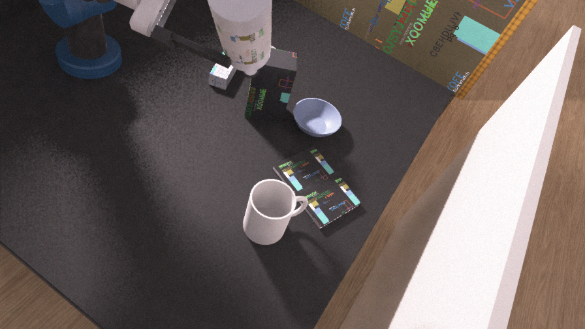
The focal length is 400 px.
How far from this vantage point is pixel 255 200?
0.77 m

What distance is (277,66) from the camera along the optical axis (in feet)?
2.73

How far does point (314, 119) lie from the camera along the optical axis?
0.99 m

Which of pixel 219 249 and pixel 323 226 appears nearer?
pixel 219 249

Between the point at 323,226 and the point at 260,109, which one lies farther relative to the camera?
the point at 260,109

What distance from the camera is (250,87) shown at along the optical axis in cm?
87.5

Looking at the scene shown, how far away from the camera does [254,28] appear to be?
48.6 centimetres

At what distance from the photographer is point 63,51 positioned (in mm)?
900

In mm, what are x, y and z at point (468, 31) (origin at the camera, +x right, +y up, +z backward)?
(469, 354, -1069)

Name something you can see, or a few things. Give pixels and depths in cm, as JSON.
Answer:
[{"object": "box", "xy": [271, 87], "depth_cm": 87.3}, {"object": "bowl", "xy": [316, 117], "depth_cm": 99.8}, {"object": "bottle", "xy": [244, 32], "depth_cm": 48.9}, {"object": "mug", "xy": [270, 205], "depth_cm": 80.3}]

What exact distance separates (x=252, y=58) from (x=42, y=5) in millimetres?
526

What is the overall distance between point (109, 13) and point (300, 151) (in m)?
0.64

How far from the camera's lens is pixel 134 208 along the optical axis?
75.2 cm

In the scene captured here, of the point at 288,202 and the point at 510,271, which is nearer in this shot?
the point at 510,271

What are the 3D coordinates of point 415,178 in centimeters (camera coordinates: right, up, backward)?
(58.0, -6.6, -189.3)

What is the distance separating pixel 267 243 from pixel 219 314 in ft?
0.51

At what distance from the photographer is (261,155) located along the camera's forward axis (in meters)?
0.89

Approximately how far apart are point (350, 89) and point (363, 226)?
42.1 cm
